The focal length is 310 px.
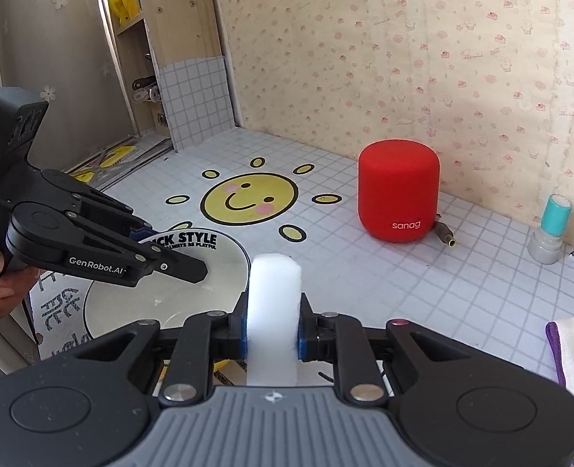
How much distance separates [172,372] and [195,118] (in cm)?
55.3

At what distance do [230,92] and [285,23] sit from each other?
8.69 inches

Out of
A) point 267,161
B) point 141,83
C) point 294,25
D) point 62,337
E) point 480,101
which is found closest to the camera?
point 62,337

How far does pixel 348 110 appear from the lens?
40.7 centimetres

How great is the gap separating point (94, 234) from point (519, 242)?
1.226 feet

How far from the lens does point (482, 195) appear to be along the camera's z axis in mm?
319

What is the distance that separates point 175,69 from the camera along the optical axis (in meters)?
0.471

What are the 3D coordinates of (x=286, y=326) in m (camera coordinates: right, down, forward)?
(0.000, 0.031, 0.103)

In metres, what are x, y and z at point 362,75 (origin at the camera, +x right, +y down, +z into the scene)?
(0.095, -0.195, 0.354)

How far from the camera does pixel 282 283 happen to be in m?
0.106

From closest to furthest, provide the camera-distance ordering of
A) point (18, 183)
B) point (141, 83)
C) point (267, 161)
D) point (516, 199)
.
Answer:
point (18, 183) → point (516, 199) → point (267, 161) → point (141, 83)

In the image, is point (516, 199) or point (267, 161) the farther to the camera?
point (267, 161)

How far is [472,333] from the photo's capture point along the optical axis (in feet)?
0.665

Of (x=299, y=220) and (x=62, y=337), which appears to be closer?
(x=62, y=337)

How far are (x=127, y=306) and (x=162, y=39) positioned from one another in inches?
17.55

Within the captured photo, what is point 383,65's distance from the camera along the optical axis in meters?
0.324

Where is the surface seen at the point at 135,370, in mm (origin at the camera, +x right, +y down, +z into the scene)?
(-35, 32, 63)

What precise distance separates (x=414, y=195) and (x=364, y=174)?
48 millimetres

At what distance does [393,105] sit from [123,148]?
0.536m

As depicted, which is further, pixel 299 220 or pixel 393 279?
pixel 299 220

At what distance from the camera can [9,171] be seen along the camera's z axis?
0.464 ft

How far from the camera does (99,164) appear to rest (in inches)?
21.17

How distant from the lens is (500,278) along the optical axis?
23.7 centimetres
